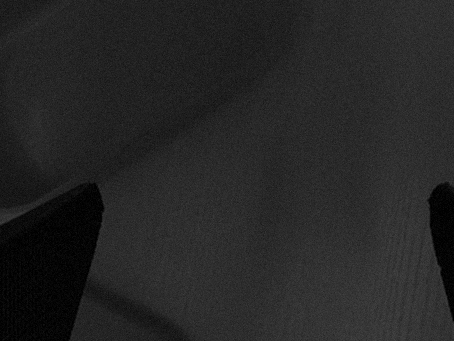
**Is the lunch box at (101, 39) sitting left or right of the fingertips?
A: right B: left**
B: left

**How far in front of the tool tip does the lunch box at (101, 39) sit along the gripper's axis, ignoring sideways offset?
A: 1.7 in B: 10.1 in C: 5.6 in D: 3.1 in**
C: 5.6 in

